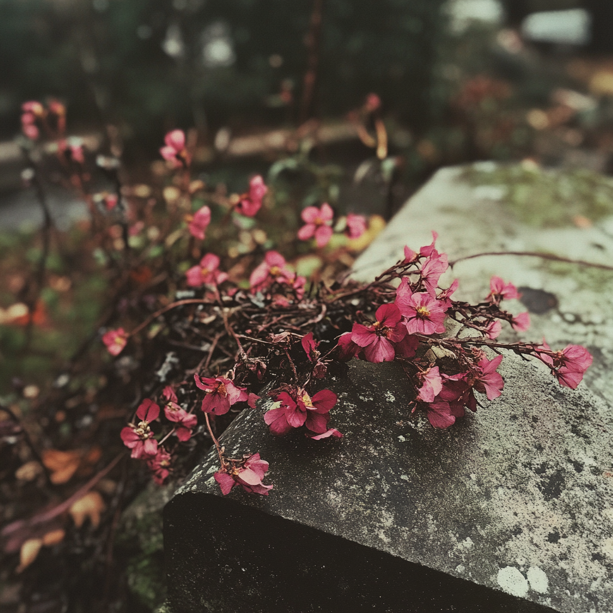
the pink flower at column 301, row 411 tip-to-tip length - 39 millimetres
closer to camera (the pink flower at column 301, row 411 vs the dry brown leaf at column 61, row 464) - the pink flower
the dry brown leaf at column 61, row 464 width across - 28 millimetres
